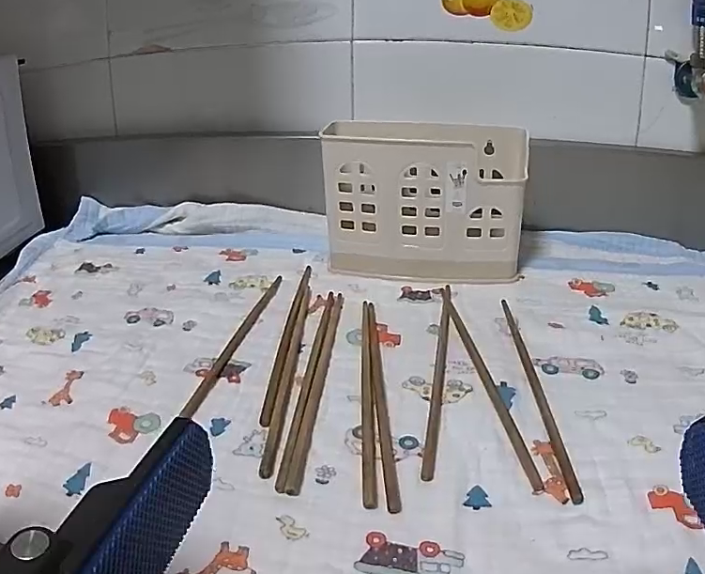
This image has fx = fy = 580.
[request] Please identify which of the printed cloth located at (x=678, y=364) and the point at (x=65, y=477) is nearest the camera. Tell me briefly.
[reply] The point at (x=65, y=477), by the look of it.
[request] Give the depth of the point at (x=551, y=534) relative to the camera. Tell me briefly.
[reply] 297 mm from the camera.
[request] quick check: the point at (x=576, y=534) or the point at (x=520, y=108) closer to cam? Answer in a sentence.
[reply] The point at (x=576, y=534) is closer to the camera.
